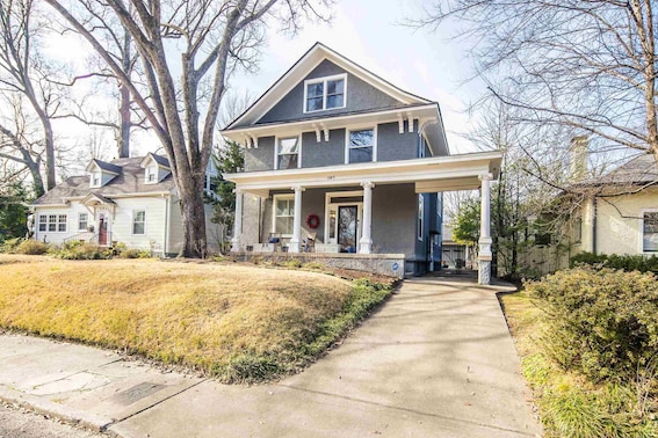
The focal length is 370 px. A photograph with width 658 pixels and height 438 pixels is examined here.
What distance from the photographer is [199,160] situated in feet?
49.0

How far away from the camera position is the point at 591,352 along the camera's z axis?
355 centimetres

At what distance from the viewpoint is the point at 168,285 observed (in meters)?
7.05

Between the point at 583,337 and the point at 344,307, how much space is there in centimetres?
411

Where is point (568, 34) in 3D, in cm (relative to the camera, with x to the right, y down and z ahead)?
(342, -264, 511)

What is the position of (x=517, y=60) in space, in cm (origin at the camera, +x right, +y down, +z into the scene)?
(280, -235, 534)

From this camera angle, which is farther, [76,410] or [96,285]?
[96,285]

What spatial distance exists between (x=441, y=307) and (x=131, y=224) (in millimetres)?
20030

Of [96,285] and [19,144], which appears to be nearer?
[96,285]

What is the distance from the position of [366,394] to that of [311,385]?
2.10 ft

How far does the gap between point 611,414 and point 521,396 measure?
0.85 metres

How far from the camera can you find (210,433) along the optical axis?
322 cm

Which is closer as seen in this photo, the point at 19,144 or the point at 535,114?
the point at 535,114

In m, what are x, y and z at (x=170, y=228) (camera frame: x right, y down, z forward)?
(-8.78, 0.53, 20.80)

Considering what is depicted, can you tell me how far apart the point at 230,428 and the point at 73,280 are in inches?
251

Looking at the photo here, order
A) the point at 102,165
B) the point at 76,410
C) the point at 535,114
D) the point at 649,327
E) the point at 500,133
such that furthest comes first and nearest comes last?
the point at 102,165, the point at 500,133, the point at 535,114, the point at 76,410, the point at 649,327

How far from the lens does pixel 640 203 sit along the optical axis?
11.9m

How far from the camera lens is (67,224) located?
24302 millimetres

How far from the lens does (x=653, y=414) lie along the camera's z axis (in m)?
3.04

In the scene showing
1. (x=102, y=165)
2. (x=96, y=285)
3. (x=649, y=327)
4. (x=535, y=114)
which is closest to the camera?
(x=649, y=327)

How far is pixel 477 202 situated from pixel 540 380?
15591mm

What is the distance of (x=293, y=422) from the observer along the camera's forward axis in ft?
11.1

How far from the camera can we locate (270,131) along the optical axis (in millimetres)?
15944
